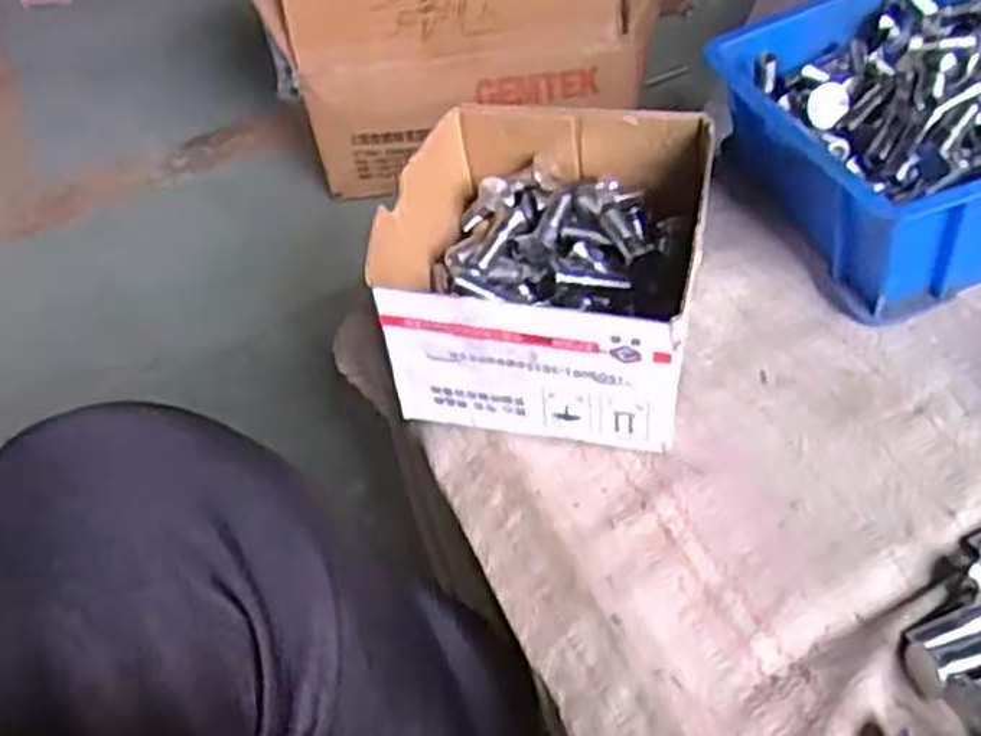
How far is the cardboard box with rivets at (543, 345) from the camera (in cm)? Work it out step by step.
Edge pixels: (363, 272), (697, 272)
Physical size ≈ 16.0 cm
Size in the image = 697 − 363 = 334 px
Focal length ≈ 970 px
Depth = focal length × physical size / size in the image = 970 × 16.0 / 334 = 46.5 cm
